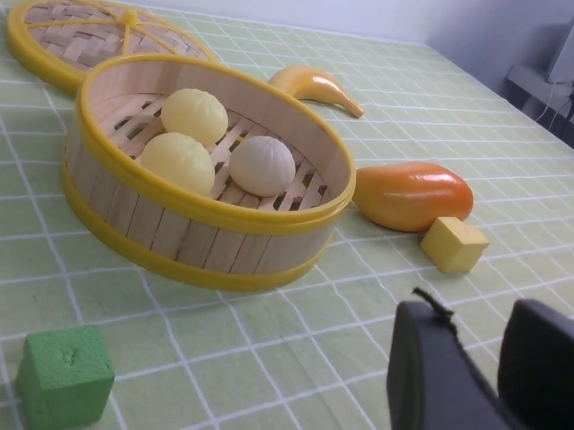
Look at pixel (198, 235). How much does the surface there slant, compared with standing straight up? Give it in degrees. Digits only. 1
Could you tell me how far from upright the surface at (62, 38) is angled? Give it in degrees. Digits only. 75
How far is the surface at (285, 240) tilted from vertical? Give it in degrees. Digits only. 2
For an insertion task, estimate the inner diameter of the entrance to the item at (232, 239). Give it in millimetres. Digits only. 205
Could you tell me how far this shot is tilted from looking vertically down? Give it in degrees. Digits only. 58
